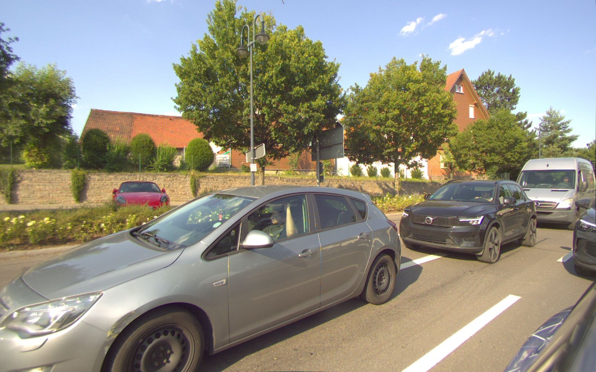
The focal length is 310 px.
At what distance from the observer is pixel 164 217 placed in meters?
3.50

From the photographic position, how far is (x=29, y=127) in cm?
1752

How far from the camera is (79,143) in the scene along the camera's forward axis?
20.3 m

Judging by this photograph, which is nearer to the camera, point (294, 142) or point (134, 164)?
point (294, 142)

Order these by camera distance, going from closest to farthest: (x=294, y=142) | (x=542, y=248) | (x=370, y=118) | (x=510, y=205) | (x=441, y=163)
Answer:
(x=510, y=205) < (x=542, y=248) < (x=294, y=142) < (x=370, y=118) < (x=441, y=163)

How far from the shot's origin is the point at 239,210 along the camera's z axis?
2.85 meters

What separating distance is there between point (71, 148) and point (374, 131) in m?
19.0

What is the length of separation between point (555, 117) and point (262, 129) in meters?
46.7

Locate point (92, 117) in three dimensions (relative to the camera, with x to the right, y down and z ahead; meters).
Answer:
(-24.69, -7.63, 37.81)

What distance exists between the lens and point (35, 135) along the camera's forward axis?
59.2 ft

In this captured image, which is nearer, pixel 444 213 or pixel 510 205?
pixel 444 213

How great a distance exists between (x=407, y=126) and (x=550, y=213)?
383 inches

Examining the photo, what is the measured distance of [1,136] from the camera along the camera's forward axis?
1692 centimetres

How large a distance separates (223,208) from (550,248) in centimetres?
797

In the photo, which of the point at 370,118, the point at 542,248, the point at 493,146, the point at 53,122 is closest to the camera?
the point at 542,248

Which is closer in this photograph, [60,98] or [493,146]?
[60,98]

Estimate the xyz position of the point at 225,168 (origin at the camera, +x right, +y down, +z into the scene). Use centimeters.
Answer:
(-568, -115, 2566)

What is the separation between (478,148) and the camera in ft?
76.2

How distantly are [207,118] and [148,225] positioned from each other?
32.6 feet

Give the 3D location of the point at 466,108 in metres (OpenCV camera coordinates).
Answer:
(20.39, -8.39, 36.53)

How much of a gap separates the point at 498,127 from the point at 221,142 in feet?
66.6

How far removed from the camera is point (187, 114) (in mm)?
13257

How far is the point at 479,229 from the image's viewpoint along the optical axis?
573cm
